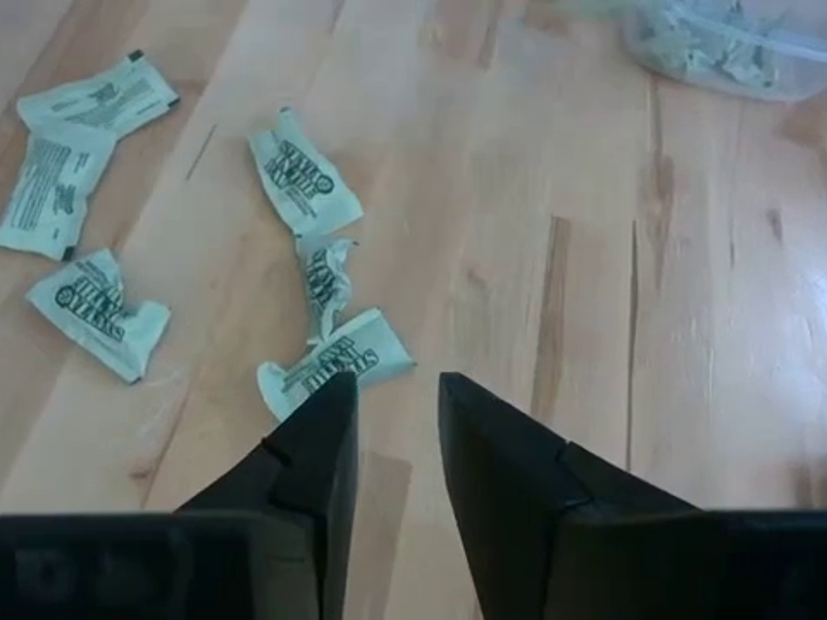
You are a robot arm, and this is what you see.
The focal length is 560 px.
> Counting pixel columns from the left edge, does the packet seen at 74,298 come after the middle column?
no
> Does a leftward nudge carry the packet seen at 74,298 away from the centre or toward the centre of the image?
away from the centre
